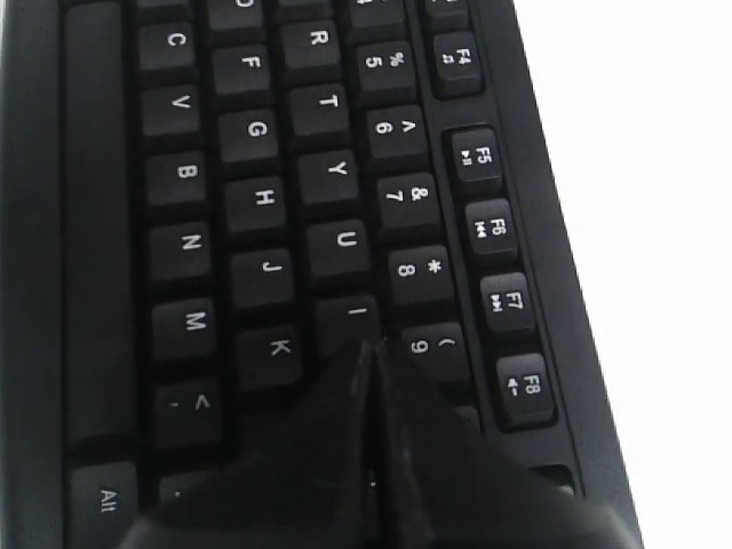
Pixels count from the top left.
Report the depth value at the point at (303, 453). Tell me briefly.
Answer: It's roughly 72 mm from the lens.
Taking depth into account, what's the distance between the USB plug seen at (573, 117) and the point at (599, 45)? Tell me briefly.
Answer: There isn't a USB plug in this view.
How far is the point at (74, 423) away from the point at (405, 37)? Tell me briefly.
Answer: About 126 mm apart.
